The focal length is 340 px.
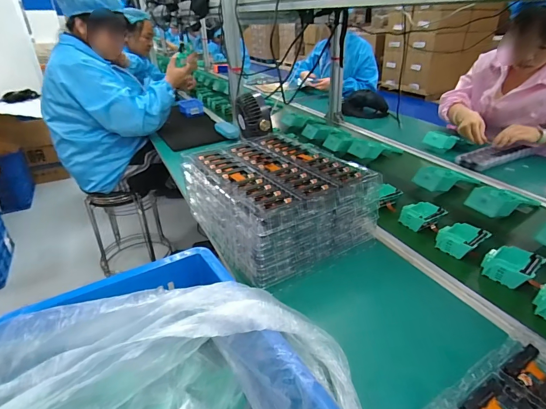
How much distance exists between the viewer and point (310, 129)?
52.30 inches

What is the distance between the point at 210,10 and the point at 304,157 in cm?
109.0

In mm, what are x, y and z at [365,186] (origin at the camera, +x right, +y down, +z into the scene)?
(176, -34, 649)

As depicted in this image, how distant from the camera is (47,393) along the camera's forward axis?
1.246 ft

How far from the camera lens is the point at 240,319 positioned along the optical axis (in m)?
0.450

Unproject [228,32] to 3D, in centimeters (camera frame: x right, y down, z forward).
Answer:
(-16.0, -62.6, 125.3)

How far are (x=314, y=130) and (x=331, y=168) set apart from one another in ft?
2.095

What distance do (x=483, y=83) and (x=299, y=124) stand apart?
748mm

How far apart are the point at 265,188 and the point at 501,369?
0.446m

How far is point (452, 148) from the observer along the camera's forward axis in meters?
1.251

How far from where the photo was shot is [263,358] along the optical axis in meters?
0.441

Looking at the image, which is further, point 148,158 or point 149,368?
point 148,158

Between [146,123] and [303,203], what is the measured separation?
104.0 cm

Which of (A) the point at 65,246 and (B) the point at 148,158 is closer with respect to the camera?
(B) the point at 148,158

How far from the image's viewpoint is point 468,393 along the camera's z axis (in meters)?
0.392

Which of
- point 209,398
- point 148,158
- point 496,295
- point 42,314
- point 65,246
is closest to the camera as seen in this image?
point 42,314

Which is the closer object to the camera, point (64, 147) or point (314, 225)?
point (314, 225)

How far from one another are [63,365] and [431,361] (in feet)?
1.607

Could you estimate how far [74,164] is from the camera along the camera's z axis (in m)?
1.461

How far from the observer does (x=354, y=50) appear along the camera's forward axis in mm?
2179

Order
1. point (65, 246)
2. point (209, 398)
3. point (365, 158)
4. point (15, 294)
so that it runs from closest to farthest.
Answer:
point (209, 398) < point (365, 158) < point (15, 294) < point (65, 246)

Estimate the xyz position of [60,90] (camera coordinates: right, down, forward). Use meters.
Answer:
(-0.814, -0.440, 1.349)

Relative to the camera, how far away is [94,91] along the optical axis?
4.491 feet
